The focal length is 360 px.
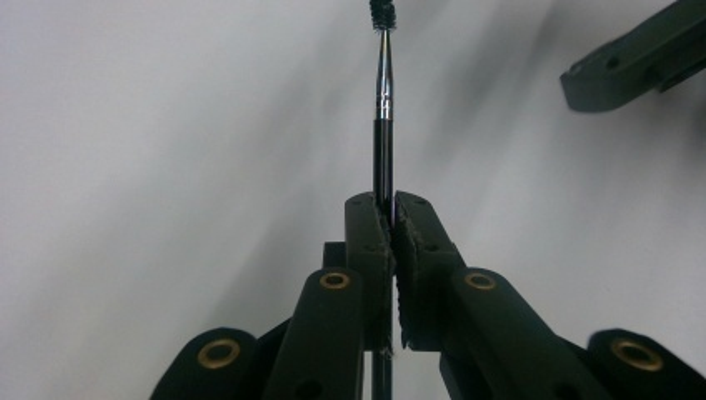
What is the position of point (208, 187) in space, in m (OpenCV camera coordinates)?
(-0.066, -0.006, 0.166)

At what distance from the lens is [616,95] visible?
103mm

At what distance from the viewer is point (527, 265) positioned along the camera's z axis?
17.0 centimetres

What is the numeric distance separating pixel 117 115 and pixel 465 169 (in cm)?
17.2

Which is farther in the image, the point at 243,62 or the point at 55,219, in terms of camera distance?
the point at 243,62

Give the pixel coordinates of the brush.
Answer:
(383,132)

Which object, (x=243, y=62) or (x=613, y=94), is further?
(x=243, y=62)

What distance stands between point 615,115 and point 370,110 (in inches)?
5.50

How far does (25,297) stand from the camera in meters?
0.14

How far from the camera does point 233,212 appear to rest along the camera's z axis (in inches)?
6.44

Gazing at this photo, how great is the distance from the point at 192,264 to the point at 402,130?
0.12m

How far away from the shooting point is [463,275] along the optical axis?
7.3cm

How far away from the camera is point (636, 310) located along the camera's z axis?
0.17 metres

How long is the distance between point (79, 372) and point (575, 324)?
20.9cm

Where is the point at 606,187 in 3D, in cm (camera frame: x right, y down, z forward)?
(13.3, -0.7, 18.7)

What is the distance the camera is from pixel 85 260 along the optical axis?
151 millimetres

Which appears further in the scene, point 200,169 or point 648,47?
point 200,169

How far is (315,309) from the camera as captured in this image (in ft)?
0.21
